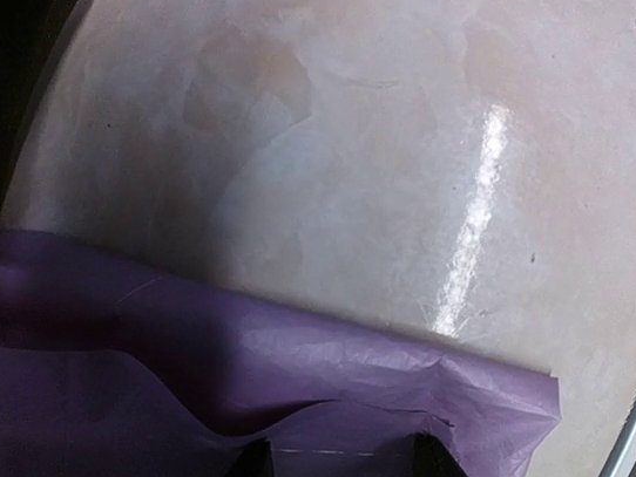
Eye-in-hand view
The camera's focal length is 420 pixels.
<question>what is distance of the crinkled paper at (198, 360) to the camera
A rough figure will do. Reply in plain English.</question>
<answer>The distance from the camera to the crinkled paper at (198, 360) is 9cm.</answer>
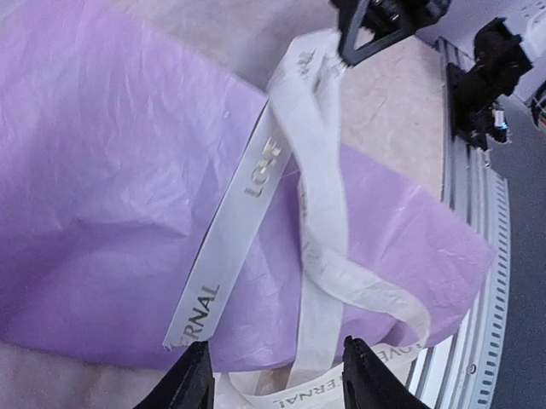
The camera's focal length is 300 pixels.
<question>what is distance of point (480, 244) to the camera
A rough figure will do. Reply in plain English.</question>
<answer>The distance from the camera to point (480, 244) is 18cm.</answer>
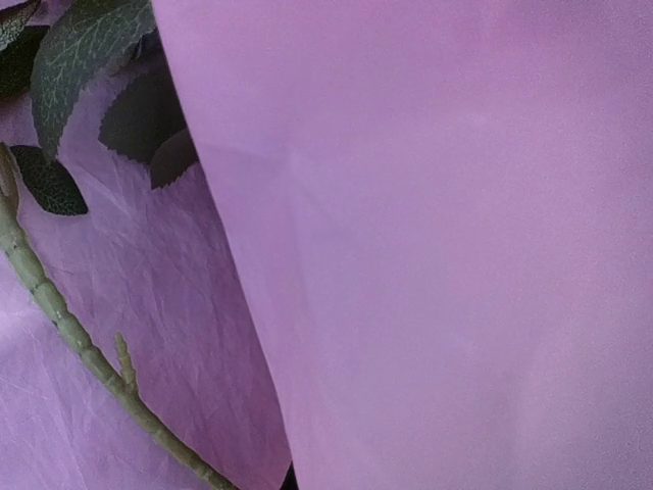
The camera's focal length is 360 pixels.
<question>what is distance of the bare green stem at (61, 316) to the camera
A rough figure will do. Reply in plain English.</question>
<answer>The distance from the camera to the bare green stem at (61, 316) is 7cm.</answer>
